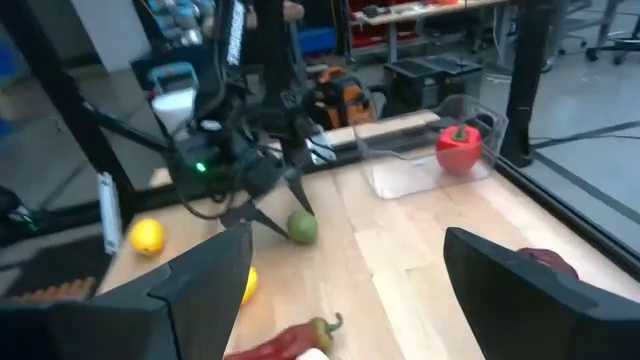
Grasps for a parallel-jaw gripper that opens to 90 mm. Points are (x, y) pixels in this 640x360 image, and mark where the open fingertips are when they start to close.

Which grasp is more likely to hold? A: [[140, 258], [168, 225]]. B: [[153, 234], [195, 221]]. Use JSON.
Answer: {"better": "A", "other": "finger_hits_object"}

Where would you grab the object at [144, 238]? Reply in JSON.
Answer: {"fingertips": [[129, 252], [170, 229]]}

